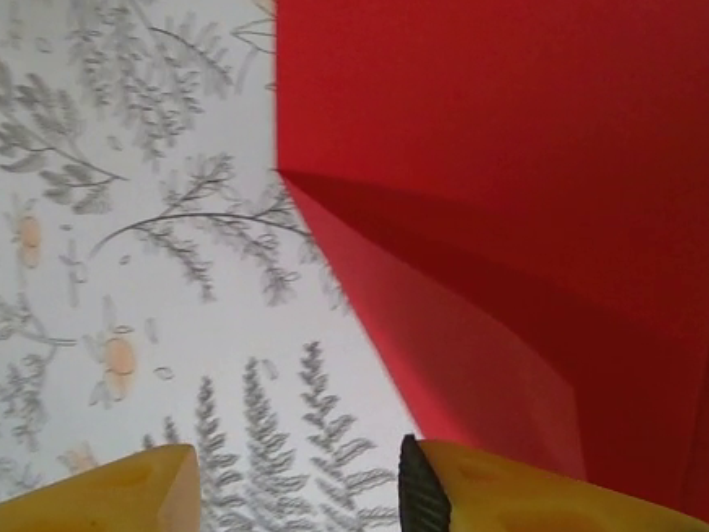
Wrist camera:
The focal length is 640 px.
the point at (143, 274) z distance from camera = 7 inches.
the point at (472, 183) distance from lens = 4 inches.
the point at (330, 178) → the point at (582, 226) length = 2 inches.
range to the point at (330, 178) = 5 inches.
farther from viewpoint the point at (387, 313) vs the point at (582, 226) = The point at (387, 313).
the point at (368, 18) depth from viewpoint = 5 inches.
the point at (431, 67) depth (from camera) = 4 inches.
